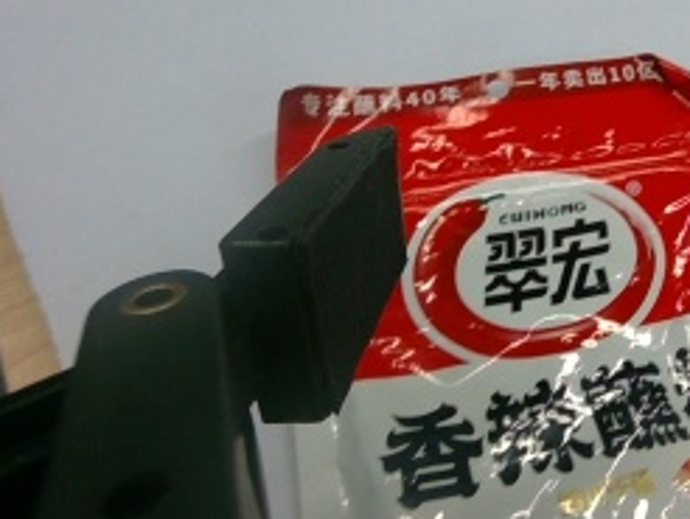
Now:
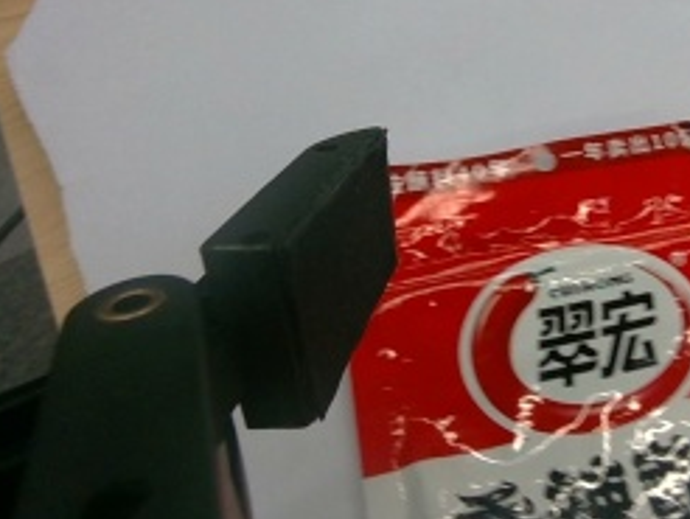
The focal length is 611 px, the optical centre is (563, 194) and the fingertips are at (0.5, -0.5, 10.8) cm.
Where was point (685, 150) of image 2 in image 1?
[644, 82]
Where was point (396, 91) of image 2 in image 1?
[350, 23]
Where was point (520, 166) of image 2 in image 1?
[471, 94]
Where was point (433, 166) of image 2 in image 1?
[380, 91]
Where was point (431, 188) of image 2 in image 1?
[377, 112]
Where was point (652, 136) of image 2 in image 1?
[610, 68]
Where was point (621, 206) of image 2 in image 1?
[576, 136]
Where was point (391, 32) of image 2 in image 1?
out of view
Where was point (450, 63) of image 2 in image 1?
out of view
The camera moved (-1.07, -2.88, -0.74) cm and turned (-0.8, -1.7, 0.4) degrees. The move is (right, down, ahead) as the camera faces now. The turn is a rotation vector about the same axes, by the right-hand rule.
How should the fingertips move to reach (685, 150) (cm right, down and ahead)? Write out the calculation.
Same point in image 1: (644, 82)
Lens distortion: small
With the camera's turn undone = (644, 82) rotated by (0.8, 1.7, -0.4) degrees = (662, 72)
Disparity in y = 72 - 150 = -78 px
Pixels from centre = 72 - 194 = -122 px
Depth = (focal length · move down - pixels from centre · move ahead) / disparity = (611 · (-2.88) - (-122) · (-0.74)) / (-78) = (-1759.68 - 90.28) / (-78) = -1849.96 / (-78) = 23.7 cm
Right of the camera = (x - centre x) · depth / focal length = (685 - 563) · 23.7 / 611 = 4.7 cm
Down from the camera = (y - centre y) · depth / focal length = (150 - 194) · 23.7 / 611 = -1.7 cm
Offset = (right, down, depth) - fingertips = (4.7, -1.7, 23.7) - (0.5, -0.5, 10.8) = (4.2, -1.2, 12.9) cm
Between the fingers? no
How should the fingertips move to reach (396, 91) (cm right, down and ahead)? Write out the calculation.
Same point in image 1: (350, 23)
Lens distortion: small
With the camera's turn undone = (350, 23) rotated by (0.8, 1.7, -0.4) degrees = (368, 17)
Disparity in y = 17 - 91 = -74 px
Pixels from centre = 17 - 194 = -177 px
Depth = (focal length · move down - pixels from centre · move ahead) / disparity = (611 · (-2.88) - (-177) · (-0.74)) / (-74) = (-1759.68 - 130.98) / (-74) = -1890.66 / (-74) = 25.5 cm
Right of the camera = (x - centre x) · depth / focal length = (396 - 563) · 25.5 / 611 = -7.0 cm
Down from the camera = (y - centre y) · depth / focal length = (91 - 194) · 25.5 / 611 = -4.3 cm
Offset = (right, down, depth) - fingertips = (-7.0, -4.3, 25.5) - (0.5, -0.5, 10.8) = (-7.5, -3.8, 14.7) cm
Between the fingers? no
